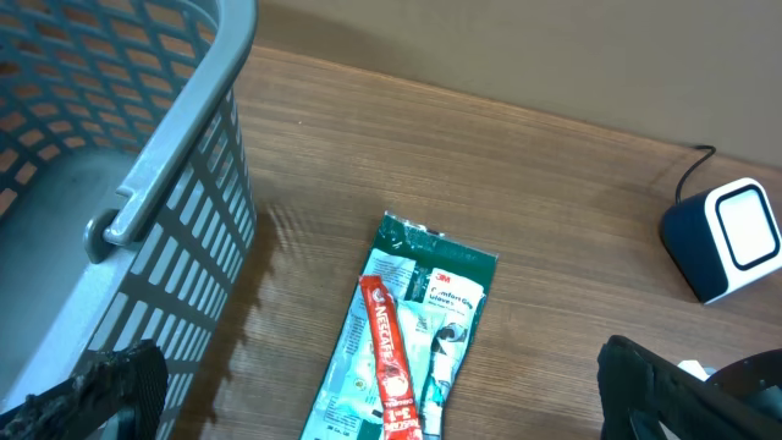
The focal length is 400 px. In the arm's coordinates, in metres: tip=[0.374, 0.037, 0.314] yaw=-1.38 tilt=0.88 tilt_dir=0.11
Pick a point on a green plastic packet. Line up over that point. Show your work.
Green plastic packet: at (435, 273)
Where the gripper would land: (359, 387)
Error right in the picture ≈ 0.078 m
Error up in the picture ≈ 0.116 m
Picture right, in the arm's axes = (cos(yaw), sin(yaw)) = (cos(-1.38), sin(-1.38)) = (0.190, -0.982)
Picture up, in the arm's axes = (-sin(yaw), cos(yaw)) = (0.982, 0.190)
Move = error right * picture right + error up * picture up = 0.078 * (0.190, -0.982) + 0.116 * (0.982, 0.190) = (0.129, -0.055) m
Target = tip + move = (0.374, 0.037) + (0.129, -0.055) = (0.503, -0.018) m
Length of the move = sqrt(0.129^2 + (-0.055)^2) = 0.140 m
Lined up before the move (within 0.02 m)? 0.140 >= 0.02, so no
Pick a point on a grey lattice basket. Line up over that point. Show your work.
Grey lattice basket: at (128, 208)
Where the gripper would land: (359, 387)
Error right in the picture ≈ -0.096 m
Error up in the picture ≈ 0.057 m
Picture right, in the arm's axes = (cos(yaw), sin(yaw)) = (cos(-1.38), sin(-1.38)) = (0.190, -0.982)
Picture up, in the arm's axes = (-sin(yaw), cos(yaw)) = (0.982, 0.190)
Move = error right * picture right + error up * picture up = -0.096 * (0.190, -0.982) + 0.057 * (0.982, 0.190) = (0.038, 0.105) m
Target = tip + move = (0.374, 0.037) + (0.038, 0.105) = (0.412, 0.142) m
Length of the move = sqrt(0.038^2 + 0.105^2) = 0.112 m
Lined up before the move (within 0.02 m)? 0.112 >= 0.02, so no
